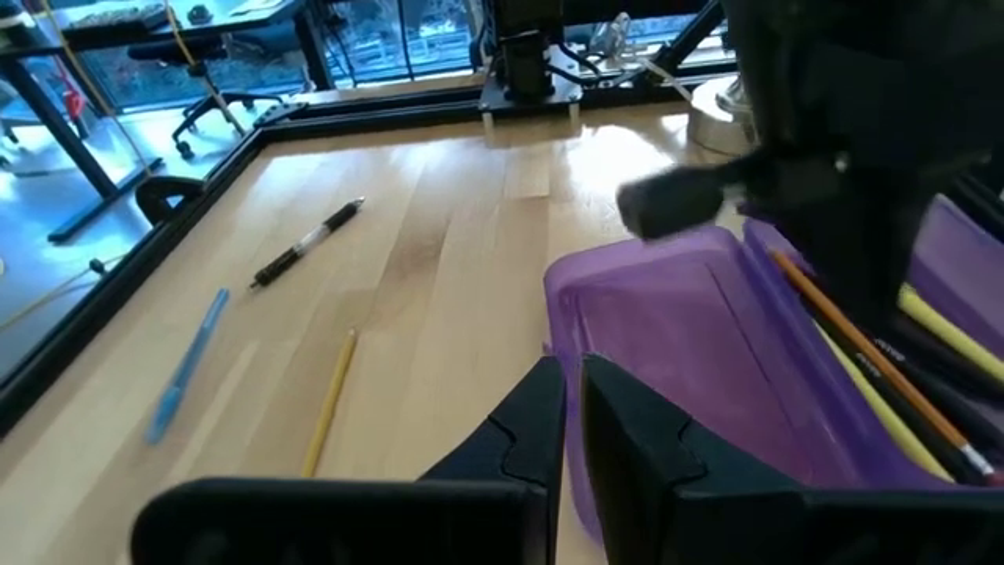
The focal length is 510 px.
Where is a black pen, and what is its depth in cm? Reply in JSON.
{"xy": [267, 275], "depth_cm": 44.5}
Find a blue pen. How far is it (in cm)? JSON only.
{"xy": [173, 394], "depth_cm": 36.0}
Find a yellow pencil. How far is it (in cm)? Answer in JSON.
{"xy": [333, 394], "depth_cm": 34.0}
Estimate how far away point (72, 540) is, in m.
0.287
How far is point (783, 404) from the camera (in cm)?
28.5
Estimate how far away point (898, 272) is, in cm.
21.9
